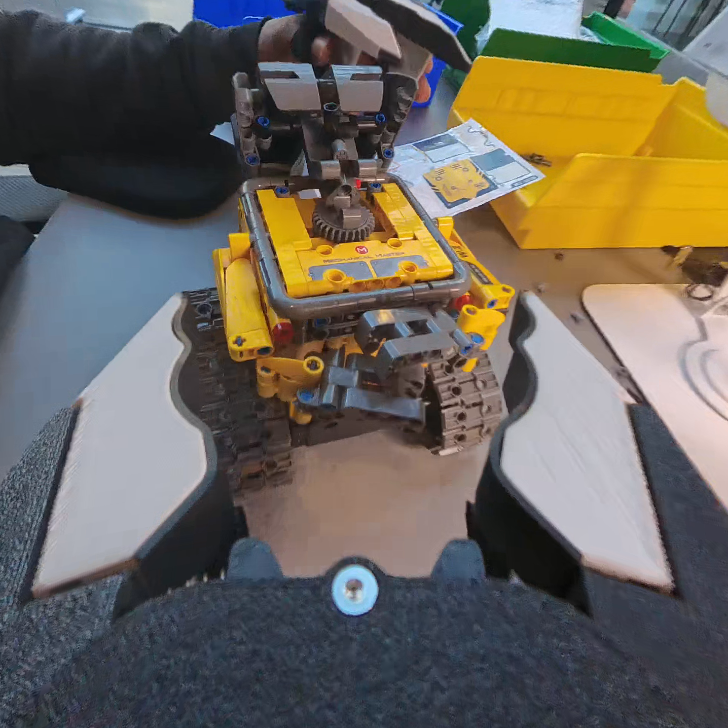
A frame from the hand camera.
- Looking at this photo, what's the depth of the point at (497, 68)?
- 41.6 centimeters.
- Which is farther away in this picture, the point at (202, 471) or the point at (567, 268)?
- The point at (567, 268) lies farther out.
- Which has more distance from the camera: the point at (438, 507) or the point at (208, 510)?
- The farther one is the point at (438, 507).
- Please tell me the depth of the point at (576, 235) as seen from the camera.
- About 37.6 centimeters.
